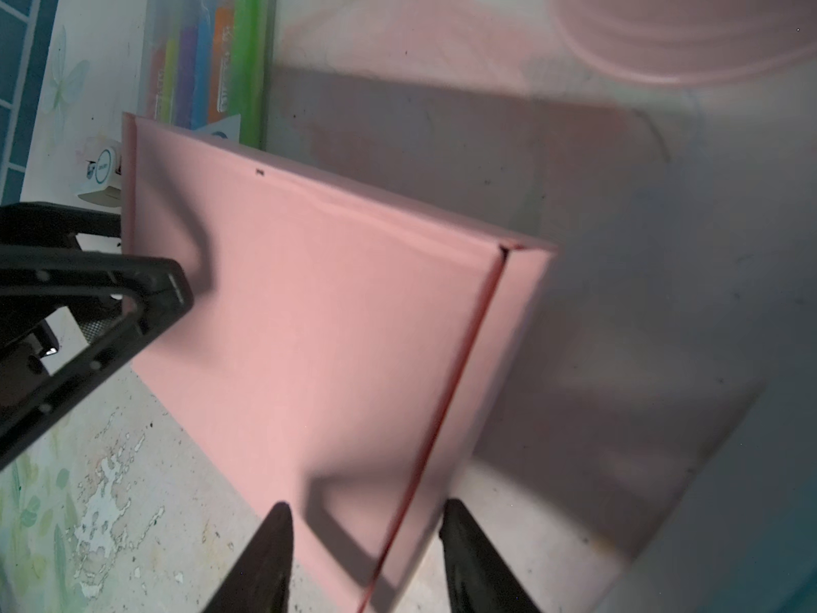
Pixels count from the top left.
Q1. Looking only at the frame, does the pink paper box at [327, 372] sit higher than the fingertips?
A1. yes

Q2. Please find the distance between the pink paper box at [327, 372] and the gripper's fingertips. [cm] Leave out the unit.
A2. 3.9

